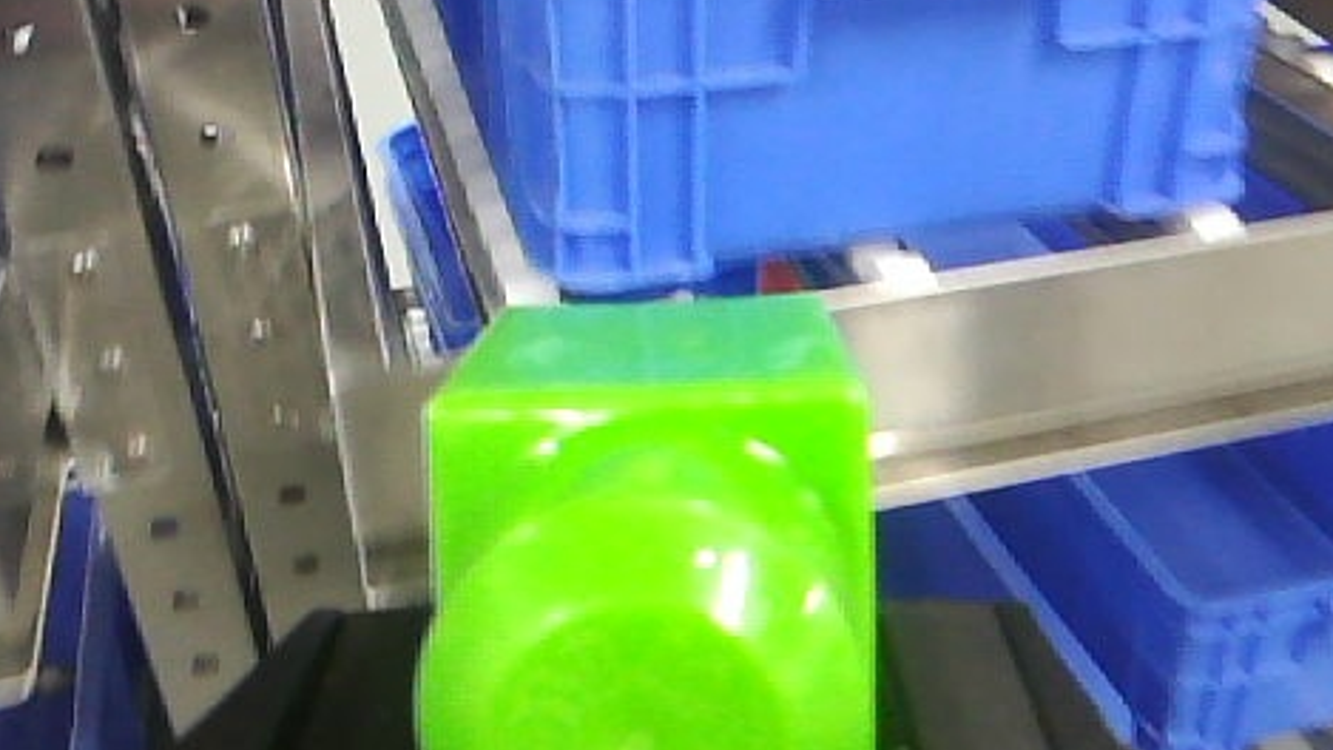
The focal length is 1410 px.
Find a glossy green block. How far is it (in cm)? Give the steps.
Location: (649, 674)
Edges: (422, 671), (873, 671)
Span in pixels = 873 - 422 = 451 px
True span ≈ 2.9 cm
Depth = focal length · true span / span in pixels = 1410 · 2.9 / 451 = 9.1 cm
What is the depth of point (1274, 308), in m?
0.598
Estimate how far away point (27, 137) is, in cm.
50.1
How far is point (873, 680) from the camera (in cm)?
9.7
